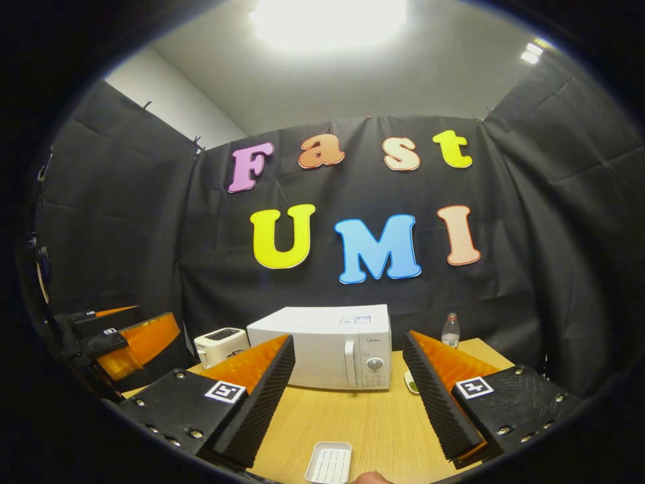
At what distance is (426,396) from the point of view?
0.251 feet

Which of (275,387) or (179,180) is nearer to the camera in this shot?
(275,387)

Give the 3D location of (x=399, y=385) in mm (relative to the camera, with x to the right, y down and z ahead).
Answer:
(214, 484, 476)

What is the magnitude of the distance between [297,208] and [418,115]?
3.048 feet

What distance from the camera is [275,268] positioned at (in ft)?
3.071

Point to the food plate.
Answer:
(409, 383)

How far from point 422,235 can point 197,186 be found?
49.44 inches

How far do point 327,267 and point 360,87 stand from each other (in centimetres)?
214.1

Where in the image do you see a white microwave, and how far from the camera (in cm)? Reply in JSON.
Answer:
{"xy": [323, 346], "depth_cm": 51.1}

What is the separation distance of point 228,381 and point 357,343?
0.478m

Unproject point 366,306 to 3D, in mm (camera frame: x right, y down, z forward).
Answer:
(163, 279, 768)

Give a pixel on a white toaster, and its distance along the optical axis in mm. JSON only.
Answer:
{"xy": [219, 343], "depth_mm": 618}

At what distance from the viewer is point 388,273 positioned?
84.3 centimetres

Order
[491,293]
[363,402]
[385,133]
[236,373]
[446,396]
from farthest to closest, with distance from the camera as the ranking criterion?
[385,133] → [491,293] → [363,402] → [236,373] → [446,396]

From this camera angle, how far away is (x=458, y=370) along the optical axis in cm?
7.6

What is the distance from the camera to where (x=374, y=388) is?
46.6 cm

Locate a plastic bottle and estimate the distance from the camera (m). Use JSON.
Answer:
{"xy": [449, 331], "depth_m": 0.557}

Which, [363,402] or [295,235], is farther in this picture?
[295,235]

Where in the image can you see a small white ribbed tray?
[330,462]

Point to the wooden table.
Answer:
(357, 423)

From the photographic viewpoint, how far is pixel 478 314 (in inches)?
27.37

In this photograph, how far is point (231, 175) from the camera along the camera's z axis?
3.583 ft

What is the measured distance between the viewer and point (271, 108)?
204.0 cm
